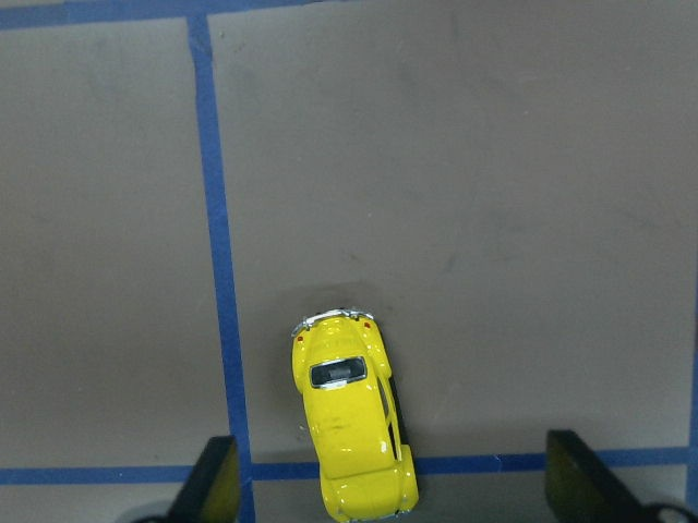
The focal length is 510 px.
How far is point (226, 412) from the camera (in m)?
0.268
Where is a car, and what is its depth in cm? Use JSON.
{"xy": [343, 373], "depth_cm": 23.1}
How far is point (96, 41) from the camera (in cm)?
24.1
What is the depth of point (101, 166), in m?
0.250
